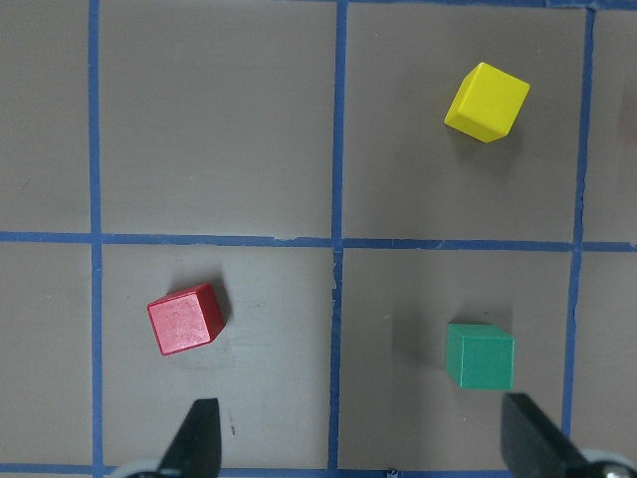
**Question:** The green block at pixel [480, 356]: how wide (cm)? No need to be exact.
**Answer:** 6 cm

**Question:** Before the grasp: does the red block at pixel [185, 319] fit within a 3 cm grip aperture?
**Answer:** nope

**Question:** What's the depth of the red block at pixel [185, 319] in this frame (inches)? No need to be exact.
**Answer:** 16 in

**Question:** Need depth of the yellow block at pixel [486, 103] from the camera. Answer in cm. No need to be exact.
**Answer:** 41 cm

